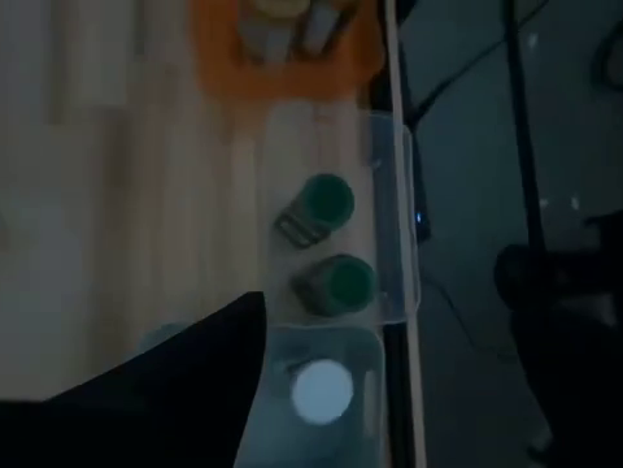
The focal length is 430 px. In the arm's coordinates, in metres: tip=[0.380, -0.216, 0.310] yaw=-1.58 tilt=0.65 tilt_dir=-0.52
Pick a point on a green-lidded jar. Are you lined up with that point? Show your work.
Green-lidded jar: pixel (318, 212)
Spot straight below the gripper: (251, 317)
Error right in the image: about 0.035 m
Error up in the image: about 0.080 m
Image right, in the arm's axes = (cos(yaw), sin(yaw)) = (cos(-1.58), sin(-1.58)) = (-0.009, -1.000)
Image up, in the arm's axes = (-sin(yaw), cos(yaw)) = (1.000, -0.009)
Move = error right * image right + error up * image up = 0.035 * (-0.009, -1.000) + 0.080 * (1.000, -0.009) = (0.080, -0.036) m
New position = tip + move = (0.380, -0.216) + (0.080, -0.036) = (0.460, -0.252) m
Length of the move = sqrt(0.080^2 + (-0.036)^2) = 0.088 m
Lined up (within 0.02 m)? 0.088 >= 0.02, so no
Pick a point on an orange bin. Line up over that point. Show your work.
Orange bin: pixel (321, 78)
Spot straight below the gripper: (251, 317)
Error right in the image: about 0.059 m
Error up in the image: about 0.253 m
Image right, in the arm's axes = (cos(yaw), sin(yaw)) = (cos(-1.58), sin(-1.58)) = (-0.009, -1.000)
Image up, in the arm's axes = (-sin(yaw), cos(yaw)) = (1.000, -0.009)
Move = error right * image right + error up * image up = 0.059 * (-0.009, -1.000) + 0.253 * (1.000, -0.009) = (0.252, -0.061) m
New position = tip + move = (0.380, -0.216) + (0.252, -0.061) = (0.632, -0.277) m
Length of the move = sqrt(0.252^2 + (-0.061)^2) = 0.259 m
Lined up to begin with (within 0.02 m)? 0.259 >= 0.02, so no
